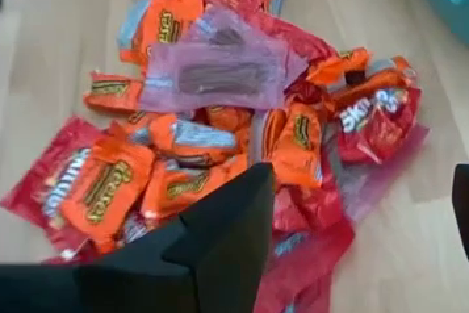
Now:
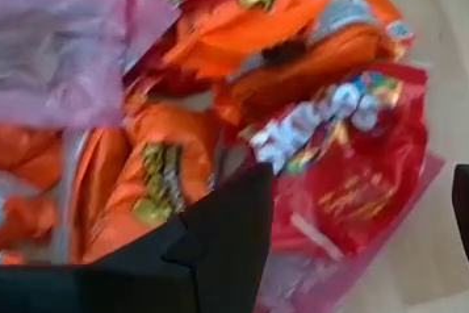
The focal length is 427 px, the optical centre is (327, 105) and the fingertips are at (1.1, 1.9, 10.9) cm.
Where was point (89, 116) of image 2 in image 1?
[269, 105]
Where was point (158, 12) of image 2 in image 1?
[299, 64]
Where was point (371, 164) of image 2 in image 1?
[394, 123]
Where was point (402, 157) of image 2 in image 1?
[407, 119]
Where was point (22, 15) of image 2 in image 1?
[243, 64]
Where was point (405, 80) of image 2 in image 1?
[410, 92]
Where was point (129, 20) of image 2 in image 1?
[287, 67]
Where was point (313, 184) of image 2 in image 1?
[367, 133]
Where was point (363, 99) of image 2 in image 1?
[390, 97]
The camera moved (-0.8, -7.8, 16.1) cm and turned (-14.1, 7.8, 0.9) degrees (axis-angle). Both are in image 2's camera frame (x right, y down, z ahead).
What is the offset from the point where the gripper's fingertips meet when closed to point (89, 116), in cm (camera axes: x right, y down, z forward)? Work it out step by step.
Match in image 1: (269, 105)
Lens distortion: small
With the camera's turn undone = (269, 105) rotated by (14.1, -7.8, -0.9) degrees = (204, -3)
Disparity in y = -3 - 116 = -119 px
Pixels from centre = -3 - 105 = -108 px
Depth = (focal length · move down - pixels from centre · move ahead) / disparity = (427 · (-7.8) - (-108) · 16.1) / (-119) = (-3330.6 - (-1738.8)) / (-119) = -1591.8 / (-119) = 13.4 cm
Right of the camera = (x - centre x) · depth / focal length = (89 - 327) · 13.4 / 427 = -7.5 cm
Down from the camera = (y - centre y) · depth / focal length = (116 - 105) · 13.4 / 427 = 0.3 cm
From the fingertips = (right, down, depth) - fingertips = (-7.5, 0.3, 13.4) - (1.1, 1.9, 10.9) = (-8.6, -1.6, 2.5) cm
If I closed now, would that point be between the fingertips? no
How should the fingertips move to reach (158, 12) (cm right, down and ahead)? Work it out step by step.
Match in image 1: (299, 64)
Lens distortion: small
With the camera's turn undone = (299, 64) rotated by (14.1, -7.8, -0.9) degrees = (235, -48)
Disparity in x = 235 - 158 = 77 px
Pixels from centre = 235 - 327 = -92 px
Depth = (focal length · move right - pixels from centre · move ahead) / disparity = (427 · (-0.8) - (-92) · 16.1) / 77 = (-341.6 - (-1481.2)) / 77 = 1139.6 / 77 = 14.8 cm
Right of the camera = (x - centre x) · depth / focal length = (158 - 327) · 14.8 / 427 = -5.9 cm
Down from the camera = (y - centre y) · depth / focal length = (12 - 105) · 14.8 / 427 = -3.2 cm
From the fingertips = (right, down, depth) - fingertips = (-5.9, -3.2, 14.8) - (1.1, 1.9, 10.9) = (-7.0, -5.1, 3.9) cm
If I closed now, would that point be between the fingertips? no
